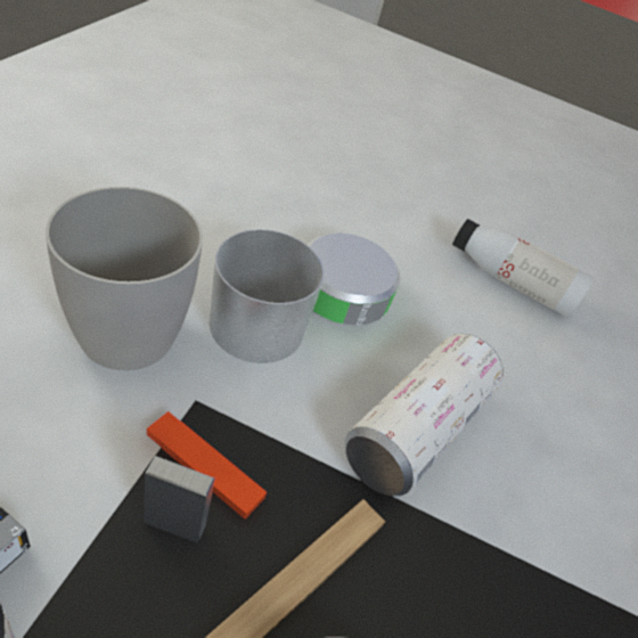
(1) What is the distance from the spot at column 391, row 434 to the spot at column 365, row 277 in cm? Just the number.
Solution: 16.3
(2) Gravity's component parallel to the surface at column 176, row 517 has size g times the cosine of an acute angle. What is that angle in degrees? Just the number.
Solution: 0
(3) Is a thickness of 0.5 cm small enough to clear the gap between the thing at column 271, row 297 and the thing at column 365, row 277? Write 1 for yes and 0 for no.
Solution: 1
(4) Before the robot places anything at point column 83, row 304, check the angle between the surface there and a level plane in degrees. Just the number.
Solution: 87
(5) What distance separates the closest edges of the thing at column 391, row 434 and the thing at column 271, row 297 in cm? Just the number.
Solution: 8.0
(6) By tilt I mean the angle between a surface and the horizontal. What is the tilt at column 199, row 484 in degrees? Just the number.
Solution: 1
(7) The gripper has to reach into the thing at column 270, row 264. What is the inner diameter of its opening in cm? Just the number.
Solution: 7.6
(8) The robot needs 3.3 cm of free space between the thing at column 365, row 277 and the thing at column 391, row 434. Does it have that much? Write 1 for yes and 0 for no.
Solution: 1
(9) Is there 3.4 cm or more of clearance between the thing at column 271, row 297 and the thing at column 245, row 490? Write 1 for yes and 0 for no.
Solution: 1
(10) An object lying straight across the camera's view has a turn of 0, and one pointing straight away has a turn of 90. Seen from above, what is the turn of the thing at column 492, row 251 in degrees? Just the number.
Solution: 32
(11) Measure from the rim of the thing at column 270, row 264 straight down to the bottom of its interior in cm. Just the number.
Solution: 6.3
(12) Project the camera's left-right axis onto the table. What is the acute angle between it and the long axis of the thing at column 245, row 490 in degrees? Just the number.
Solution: 36
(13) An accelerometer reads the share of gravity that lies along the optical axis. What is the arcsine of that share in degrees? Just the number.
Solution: 45
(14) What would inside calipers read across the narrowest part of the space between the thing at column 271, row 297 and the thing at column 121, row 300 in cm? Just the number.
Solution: 1.4
